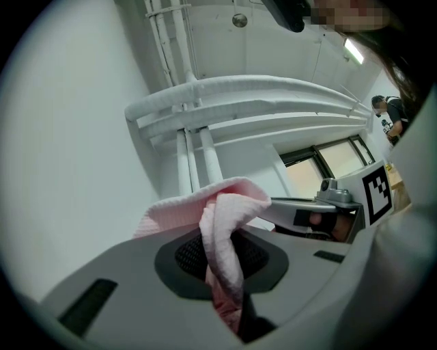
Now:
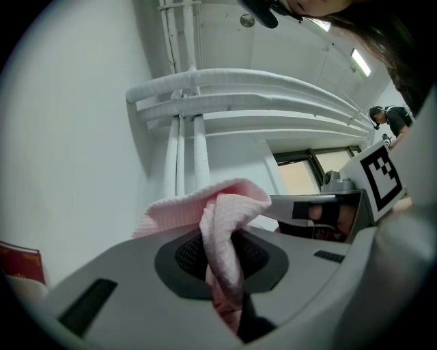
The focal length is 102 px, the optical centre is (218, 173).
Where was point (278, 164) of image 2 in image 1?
[286, 165]
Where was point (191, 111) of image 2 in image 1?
[197, 124]
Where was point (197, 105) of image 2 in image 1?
[202, 117]
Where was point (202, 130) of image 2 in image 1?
[211, 144]
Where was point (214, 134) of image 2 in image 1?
[222, 143]
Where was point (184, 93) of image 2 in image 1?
[184, 104]
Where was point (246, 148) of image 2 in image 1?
[255, 155]
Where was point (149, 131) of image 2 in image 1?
[154, 148]
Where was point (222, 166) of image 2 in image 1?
[233, 176]
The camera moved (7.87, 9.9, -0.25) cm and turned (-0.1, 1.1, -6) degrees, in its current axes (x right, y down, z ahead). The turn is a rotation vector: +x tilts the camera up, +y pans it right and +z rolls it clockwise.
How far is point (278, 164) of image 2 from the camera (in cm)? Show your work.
Match in image 1: (286, 165)
Lens distortion: too large to triangulate
Depth by eye ~ 122.7 cm
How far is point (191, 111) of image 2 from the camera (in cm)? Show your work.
Match in image 1: (197, 124)
Lens distortion: too large to triangulate
Depth by eye ~ 73.4 cm
